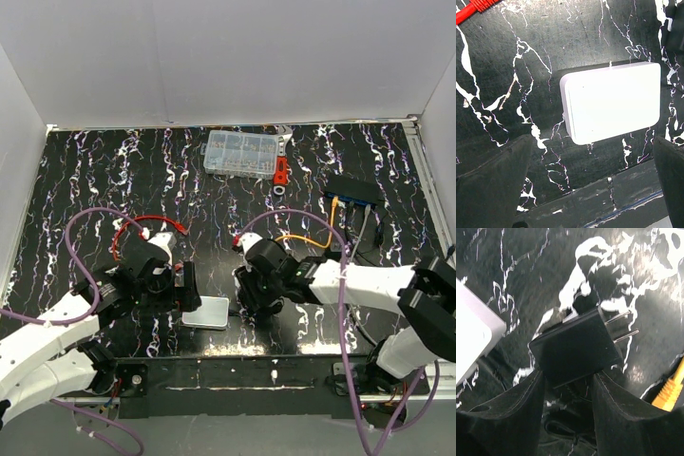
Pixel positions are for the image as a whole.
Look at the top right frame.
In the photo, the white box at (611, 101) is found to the right of the gripper.
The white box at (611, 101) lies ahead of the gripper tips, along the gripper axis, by 0.059 meters.
